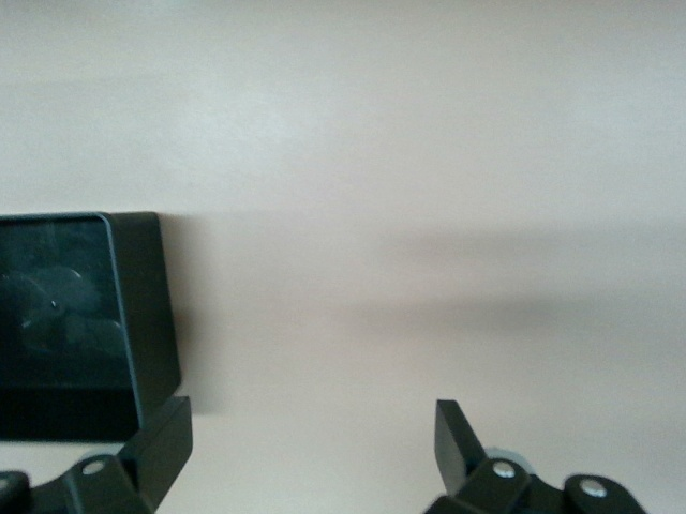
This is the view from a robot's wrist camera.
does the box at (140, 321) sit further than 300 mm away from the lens Yes
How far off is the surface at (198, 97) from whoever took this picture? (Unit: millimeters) Depth: 444 mm.
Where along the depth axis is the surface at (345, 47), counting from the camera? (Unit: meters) It's roughly 0.419 m from the lens.
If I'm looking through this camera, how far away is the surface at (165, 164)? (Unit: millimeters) Maybe 462 mm.
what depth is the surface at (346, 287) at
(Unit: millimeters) 471 mm or so.
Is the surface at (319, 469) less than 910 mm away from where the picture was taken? Yes
